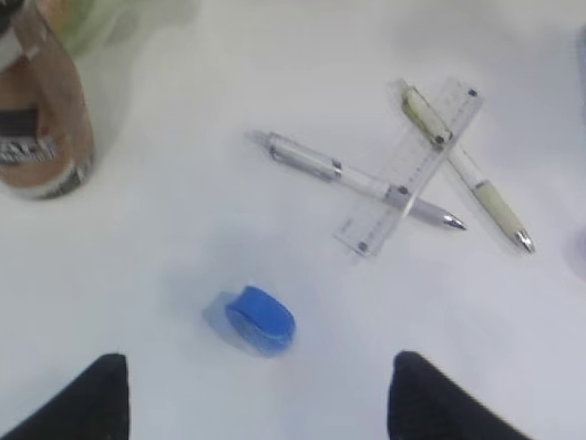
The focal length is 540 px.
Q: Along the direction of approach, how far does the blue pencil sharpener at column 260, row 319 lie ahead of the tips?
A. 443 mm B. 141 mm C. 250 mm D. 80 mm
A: B. 141 mm
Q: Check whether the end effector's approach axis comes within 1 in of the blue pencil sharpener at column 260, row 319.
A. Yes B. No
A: B. No
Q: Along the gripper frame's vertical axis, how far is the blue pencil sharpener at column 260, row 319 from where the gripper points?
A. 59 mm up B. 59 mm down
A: B. 59 mm down
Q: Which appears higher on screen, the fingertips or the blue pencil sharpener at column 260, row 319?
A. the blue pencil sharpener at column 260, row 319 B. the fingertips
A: A. the blue pencil sharpener at column 260, row 319
